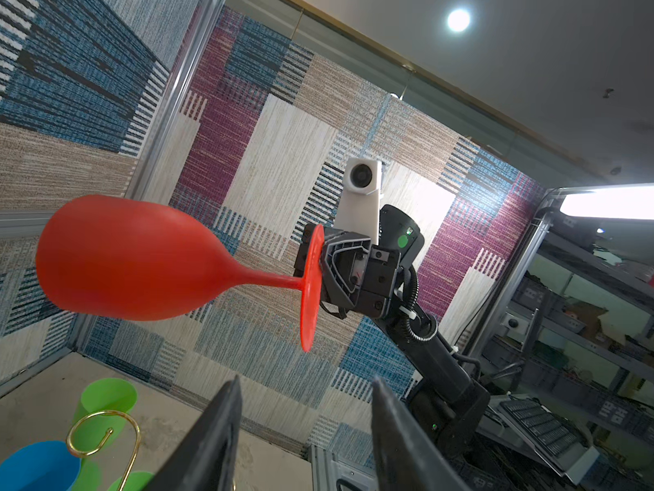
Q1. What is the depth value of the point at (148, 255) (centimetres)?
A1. 15 centimetres

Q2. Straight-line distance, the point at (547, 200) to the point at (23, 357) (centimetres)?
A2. 134 centimetres

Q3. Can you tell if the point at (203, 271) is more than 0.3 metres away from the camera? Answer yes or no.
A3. No

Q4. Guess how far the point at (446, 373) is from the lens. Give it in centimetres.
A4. 45 centimetres

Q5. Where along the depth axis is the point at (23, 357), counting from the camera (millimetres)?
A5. 574 millimetres

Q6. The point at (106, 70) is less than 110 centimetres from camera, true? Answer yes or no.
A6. Yes

